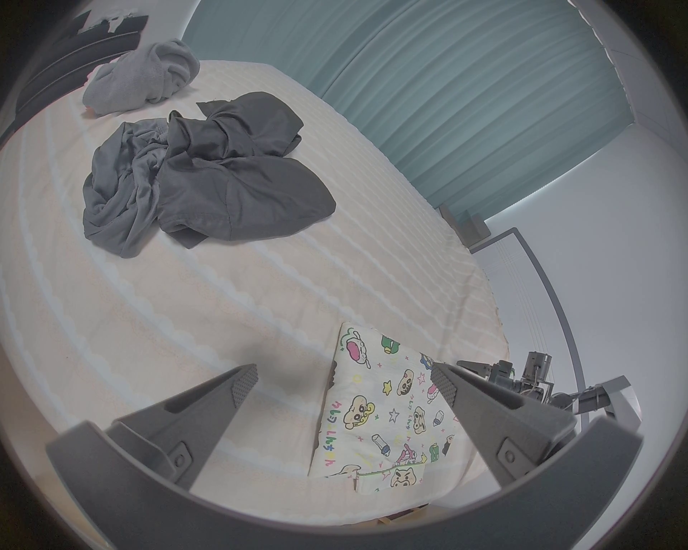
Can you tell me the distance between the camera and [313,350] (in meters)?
0.240

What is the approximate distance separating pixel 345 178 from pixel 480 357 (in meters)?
0.779

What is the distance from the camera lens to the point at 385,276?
42.0 cm

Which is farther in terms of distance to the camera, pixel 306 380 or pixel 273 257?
pixel 273 257

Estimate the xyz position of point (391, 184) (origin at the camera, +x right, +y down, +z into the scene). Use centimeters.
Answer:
(22.0, -41.7, 79.2)

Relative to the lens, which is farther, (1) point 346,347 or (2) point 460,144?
(2) point 460,144

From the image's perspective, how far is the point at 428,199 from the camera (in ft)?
4.830

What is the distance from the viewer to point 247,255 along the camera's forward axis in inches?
9.31

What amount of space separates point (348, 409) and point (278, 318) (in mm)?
144

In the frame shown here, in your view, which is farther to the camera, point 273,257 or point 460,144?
point 460,144

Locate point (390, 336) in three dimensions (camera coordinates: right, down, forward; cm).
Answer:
(9.3, 12.0, 34.8)

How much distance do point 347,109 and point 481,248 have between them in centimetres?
148.4

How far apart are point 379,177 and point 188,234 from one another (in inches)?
29.49

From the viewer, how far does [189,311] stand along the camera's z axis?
0.164 m

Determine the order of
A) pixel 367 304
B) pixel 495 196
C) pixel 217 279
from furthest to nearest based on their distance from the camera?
pixel 495 196 > pixel 367 304 > pixel 217 279

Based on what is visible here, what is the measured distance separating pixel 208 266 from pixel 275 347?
129mm

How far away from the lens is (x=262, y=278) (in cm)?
23.7

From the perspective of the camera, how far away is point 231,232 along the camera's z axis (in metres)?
0.199

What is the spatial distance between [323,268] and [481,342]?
67.5 centimetres

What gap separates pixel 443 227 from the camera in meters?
1.061

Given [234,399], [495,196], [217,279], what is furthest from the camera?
[495,196]

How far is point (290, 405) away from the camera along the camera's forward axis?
0.188 m

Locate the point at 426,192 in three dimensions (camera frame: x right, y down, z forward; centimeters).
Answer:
(70.7, -70.3, 142.6)
